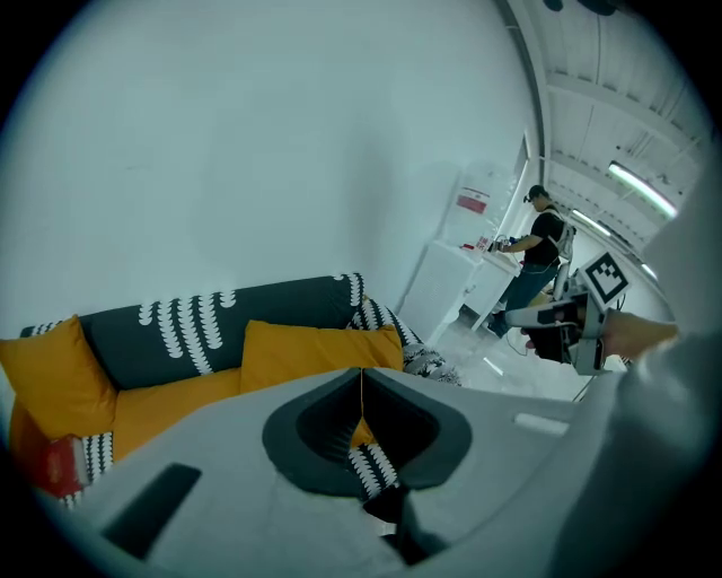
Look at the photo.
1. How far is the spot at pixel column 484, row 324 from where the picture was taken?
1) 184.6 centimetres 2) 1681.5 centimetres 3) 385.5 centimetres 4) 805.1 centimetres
1
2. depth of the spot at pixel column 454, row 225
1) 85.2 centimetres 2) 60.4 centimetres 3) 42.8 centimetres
1
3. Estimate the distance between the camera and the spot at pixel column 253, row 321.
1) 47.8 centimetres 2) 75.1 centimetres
1
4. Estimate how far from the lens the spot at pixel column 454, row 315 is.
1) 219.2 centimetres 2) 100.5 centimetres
2
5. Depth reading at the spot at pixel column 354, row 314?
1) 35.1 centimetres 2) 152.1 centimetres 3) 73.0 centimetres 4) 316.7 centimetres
3
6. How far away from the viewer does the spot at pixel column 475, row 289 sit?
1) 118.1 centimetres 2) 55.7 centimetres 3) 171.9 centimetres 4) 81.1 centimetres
3
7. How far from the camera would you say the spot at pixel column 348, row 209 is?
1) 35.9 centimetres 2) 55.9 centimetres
2
